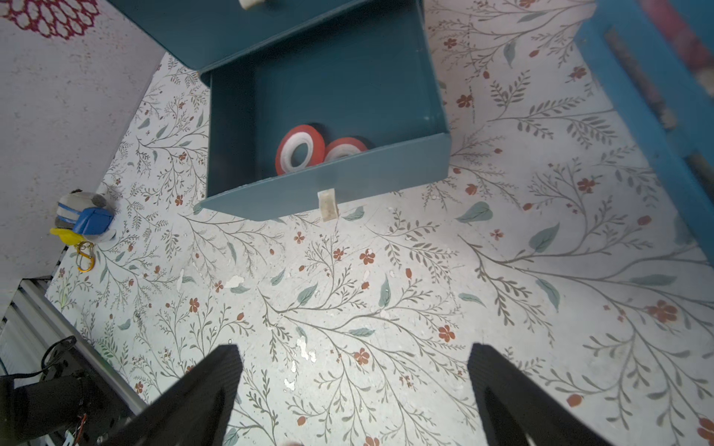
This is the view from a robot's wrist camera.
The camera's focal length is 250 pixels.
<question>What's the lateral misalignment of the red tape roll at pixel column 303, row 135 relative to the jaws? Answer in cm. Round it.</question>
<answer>5 cm to the left</answer>
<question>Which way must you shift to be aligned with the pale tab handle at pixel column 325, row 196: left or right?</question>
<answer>left</answer>
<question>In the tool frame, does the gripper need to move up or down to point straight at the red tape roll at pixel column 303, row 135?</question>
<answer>up</answer>
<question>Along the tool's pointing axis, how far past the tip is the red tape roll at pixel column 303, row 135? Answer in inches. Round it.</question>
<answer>7 in</answer>
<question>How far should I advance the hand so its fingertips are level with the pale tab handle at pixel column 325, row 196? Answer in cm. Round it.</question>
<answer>12 cm</answer>
